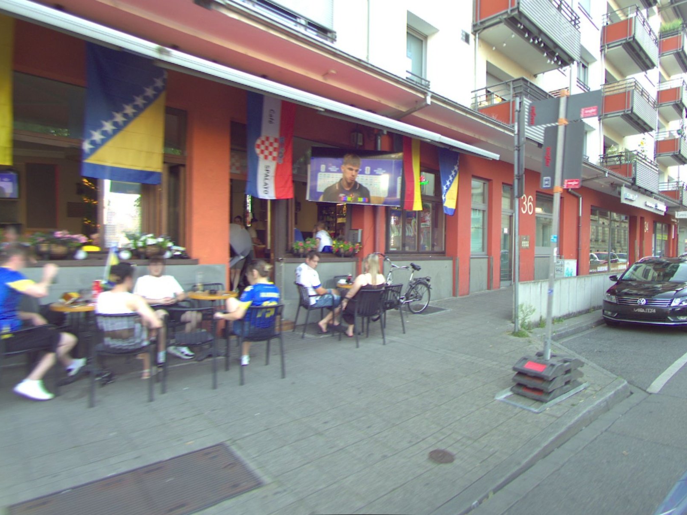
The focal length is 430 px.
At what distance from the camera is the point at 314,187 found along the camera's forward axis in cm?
779

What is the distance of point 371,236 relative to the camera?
27.5 feet

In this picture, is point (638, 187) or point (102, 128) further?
point (638, 187)

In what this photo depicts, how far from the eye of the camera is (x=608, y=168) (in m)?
14.1

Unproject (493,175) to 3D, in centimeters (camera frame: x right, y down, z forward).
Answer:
(414, -217, 1150)

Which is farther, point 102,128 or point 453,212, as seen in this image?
point 453,212

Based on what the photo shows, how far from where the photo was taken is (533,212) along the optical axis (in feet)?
43.4

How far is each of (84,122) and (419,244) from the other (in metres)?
6.94

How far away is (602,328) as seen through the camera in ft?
28.2

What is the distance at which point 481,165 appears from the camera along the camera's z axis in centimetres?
1111

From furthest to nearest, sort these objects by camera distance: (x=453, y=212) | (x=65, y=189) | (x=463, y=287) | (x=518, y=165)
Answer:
(x=65, y=189) > (x=463, y=287) > (x=453, y=212) > (x=518, y=165)

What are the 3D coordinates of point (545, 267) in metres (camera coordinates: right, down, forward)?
(6.83, 0.33, 14.09)

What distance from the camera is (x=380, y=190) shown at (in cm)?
775

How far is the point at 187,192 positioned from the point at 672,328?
941 cm

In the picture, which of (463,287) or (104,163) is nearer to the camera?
(104,163)

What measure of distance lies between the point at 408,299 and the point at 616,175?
11.7 m

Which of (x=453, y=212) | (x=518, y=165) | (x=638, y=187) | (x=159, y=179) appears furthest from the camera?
(x=638, y=187)

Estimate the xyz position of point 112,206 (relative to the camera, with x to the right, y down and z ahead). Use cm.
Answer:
(-310, -66, 589)

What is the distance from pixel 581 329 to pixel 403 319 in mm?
3774

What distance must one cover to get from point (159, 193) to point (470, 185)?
8.76 metres

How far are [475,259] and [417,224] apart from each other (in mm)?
2271

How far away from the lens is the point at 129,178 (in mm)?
5336

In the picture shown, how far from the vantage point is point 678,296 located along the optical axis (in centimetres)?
801
